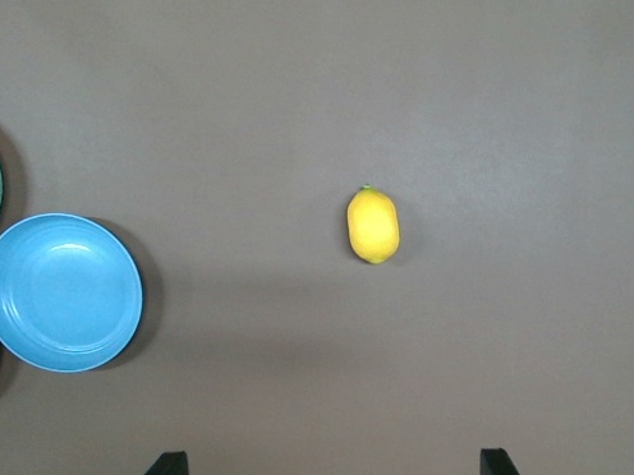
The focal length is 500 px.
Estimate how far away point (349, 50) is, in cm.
58.9
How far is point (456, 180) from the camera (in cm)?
60.9
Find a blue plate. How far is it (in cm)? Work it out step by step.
Pixel: (60, 284)
Edge pixels: (61, 213), (61, 370)
Apparent span = 370 − 213 = 157 px
Real span ≈ 19.7 cm
Distance = focal length × real span ÷ apparent span = 500 × 19.7 ÷ 157 = 62.7 cm
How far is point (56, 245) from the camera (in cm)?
61.1
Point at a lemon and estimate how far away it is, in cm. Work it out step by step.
Pixel: (372, 211)
Edge pixels: (369, 186), (377, 264)
Apparent span = √((377 − 369)² + (264 − 186)²) = 78 px
Real span ≈ 9.2 cm
Distance = focal length × real span ÷ apparent span = 500 × 9.2 ÷ 78 = 59.0 cm
